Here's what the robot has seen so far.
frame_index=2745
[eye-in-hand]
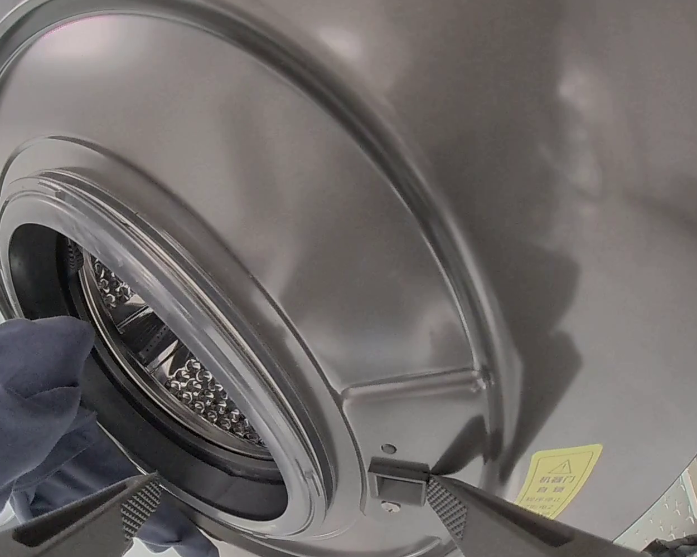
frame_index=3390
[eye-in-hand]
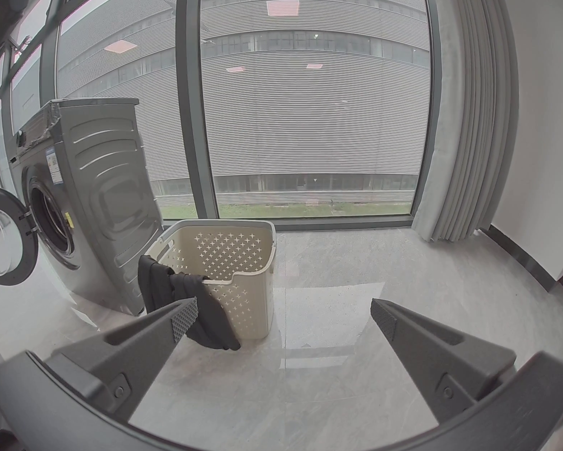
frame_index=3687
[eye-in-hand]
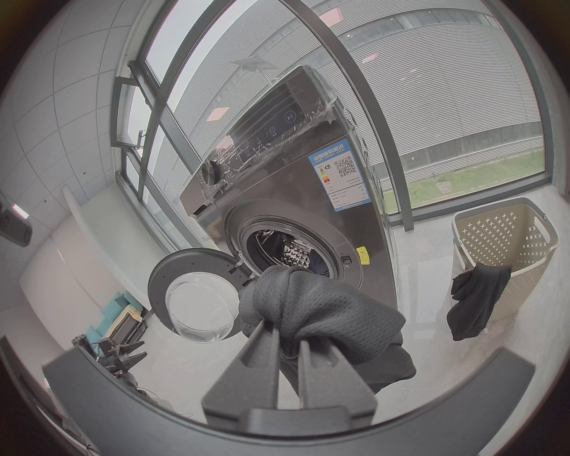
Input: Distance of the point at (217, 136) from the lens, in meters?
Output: 1.159
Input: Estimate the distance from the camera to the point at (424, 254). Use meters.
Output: 0.640
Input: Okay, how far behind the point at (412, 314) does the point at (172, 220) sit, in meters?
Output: 1.861
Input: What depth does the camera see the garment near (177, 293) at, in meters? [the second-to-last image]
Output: 0.442
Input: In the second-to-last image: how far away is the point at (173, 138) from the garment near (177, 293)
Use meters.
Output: 0.969
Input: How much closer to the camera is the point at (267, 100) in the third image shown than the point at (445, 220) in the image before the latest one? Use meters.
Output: 0.722
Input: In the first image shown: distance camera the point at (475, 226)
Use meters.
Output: 0.052
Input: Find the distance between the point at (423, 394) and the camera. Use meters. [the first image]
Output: 0.070
